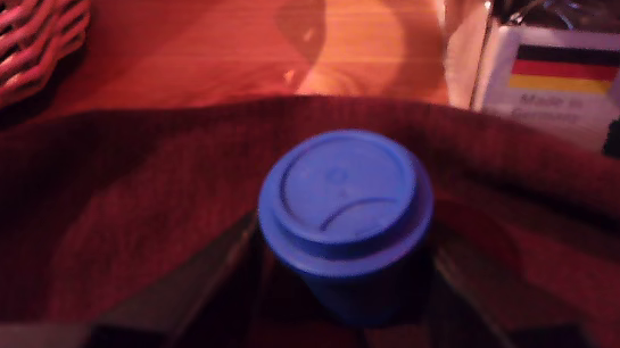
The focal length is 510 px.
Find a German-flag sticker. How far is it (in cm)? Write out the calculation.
Location: (543, 68)
Edge pixels: (513, 66), (616, 72)
Span in pixels = sqrt((616 - 513)^2 + (72 - 66)^2) = 103 px
Actual span: about 2.6 cm
Depth = focal length * actual span / span in pixels = 510 * 2.6 / 103 = 12.9 cm
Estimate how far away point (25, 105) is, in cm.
18.6
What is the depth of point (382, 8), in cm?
23.1
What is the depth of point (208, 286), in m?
0.090
